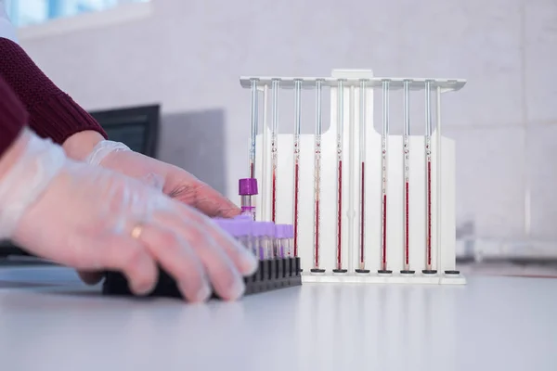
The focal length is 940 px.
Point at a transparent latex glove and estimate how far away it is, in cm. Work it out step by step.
Location: (161, 177)
Edge pixels: (95, 147), (238, 212)
Size in the image = √((238 - 95)² + (212 - 147)²) = 157 px
True size ≈ 13.6 cm
Depth = focal length · true size / size in the image = 940 · 13.6 / 157 = 81.4 cm
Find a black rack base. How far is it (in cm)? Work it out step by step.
Location: (254, 282)
Edge pixels: (102, 289), (299, 275)
Size in the image = √((299 - 102)² + (289 - 275)²) = 197 px
True size ≈ 13.8 cm
Depth = focal length · true size / size in the image = 940 · 13.8 / 197 = 65.8 cm
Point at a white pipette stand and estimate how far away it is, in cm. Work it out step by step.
Location: (370, 188)
Edge pixels: (270, 77), (446, 283)
Size in the image = √((446 - 270)² + (283 - 77)²) = 271 px
True size ≈ 22.9 cm
Depth = focal length · true size / size in the image = 940 · 22.9 / 271 = 79.4 cm
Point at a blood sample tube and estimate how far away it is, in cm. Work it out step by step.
Location: (248, 196)
Edge pixels: (247, 178), (252, 219)
Size in the image = √((252 - 247)² + (219 - 178)²) = 41 px
True size ≈ 3.2 cm
Depth = focal length · true size / size in the image = 940 · 3.2 / 41 = 73.4 cm
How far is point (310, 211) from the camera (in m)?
0.793
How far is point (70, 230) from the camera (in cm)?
54.0
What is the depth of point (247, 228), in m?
0.638
